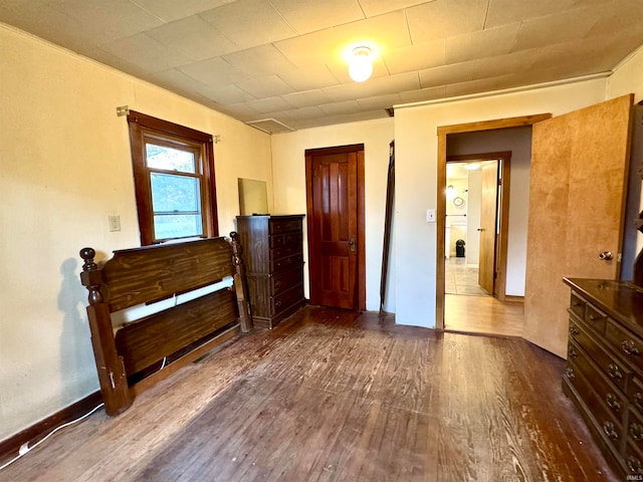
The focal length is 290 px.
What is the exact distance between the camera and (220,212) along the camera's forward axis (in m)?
3.18

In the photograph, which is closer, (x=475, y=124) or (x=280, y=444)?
(x=280, y=444)

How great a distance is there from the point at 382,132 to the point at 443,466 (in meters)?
3.22

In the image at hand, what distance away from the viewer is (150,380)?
2252mm

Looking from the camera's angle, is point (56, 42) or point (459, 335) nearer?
point (56, 42)

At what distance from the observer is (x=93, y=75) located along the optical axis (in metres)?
2.05

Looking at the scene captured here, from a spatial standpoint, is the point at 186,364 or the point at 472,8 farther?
the point at 186,364

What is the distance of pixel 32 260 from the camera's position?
69.2 inches

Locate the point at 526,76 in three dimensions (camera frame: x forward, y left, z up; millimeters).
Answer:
(2447, -1718, 1374)

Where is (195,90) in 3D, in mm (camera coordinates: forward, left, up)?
(2607, 1123, 1338)

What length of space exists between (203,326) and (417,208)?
2.47 m

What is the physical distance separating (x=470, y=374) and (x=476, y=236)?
5018 millimetres

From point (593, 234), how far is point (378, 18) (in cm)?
218

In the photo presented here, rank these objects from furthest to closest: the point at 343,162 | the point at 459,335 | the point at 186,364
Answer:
1. the point at 343,162
2. the point at 459,335
3. the point at 186,364

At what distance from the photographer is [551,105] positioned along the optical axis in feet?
8.61

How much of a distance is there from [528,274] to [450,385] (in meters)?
1.38

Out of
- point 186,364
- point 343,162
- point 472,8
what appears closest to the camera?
point 472,8

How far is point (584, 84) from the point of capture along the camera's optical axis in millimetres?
2508

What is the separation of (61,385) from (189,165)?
199 centimetres

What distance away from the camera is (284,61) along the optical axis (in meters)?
2.12

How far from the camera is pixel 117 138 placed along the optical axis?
2.19 m

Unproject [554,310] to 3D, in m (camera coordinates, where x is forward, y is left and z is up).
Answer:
(2.55, -2.03, -0.61)

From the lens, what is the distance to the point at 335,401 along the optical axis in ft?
6.61
